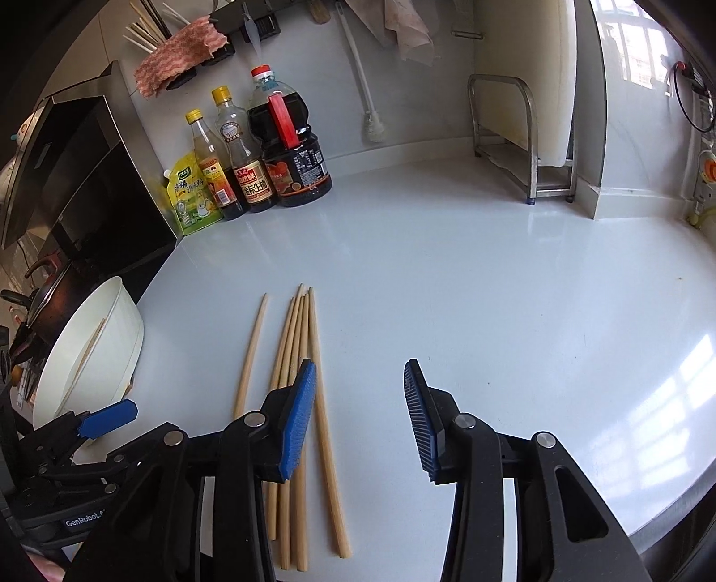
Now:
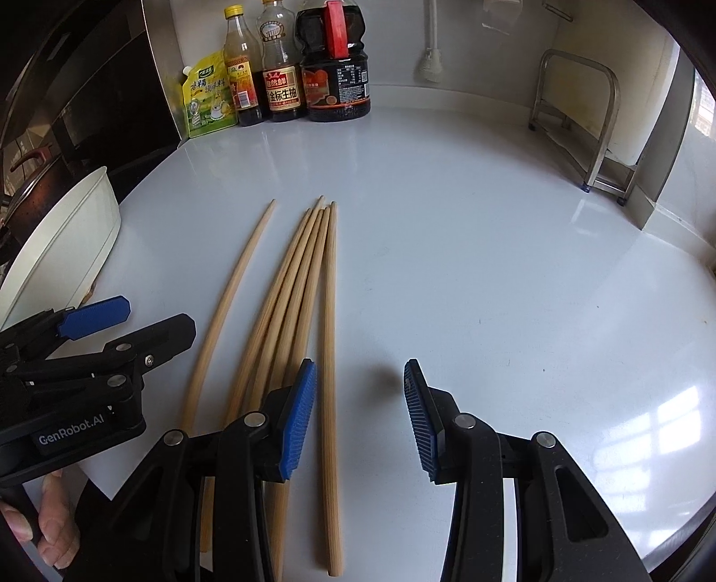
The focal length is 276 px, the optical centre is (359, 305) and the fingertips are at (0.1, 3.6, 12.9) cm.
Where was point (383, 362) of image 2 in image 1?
[373, 400]
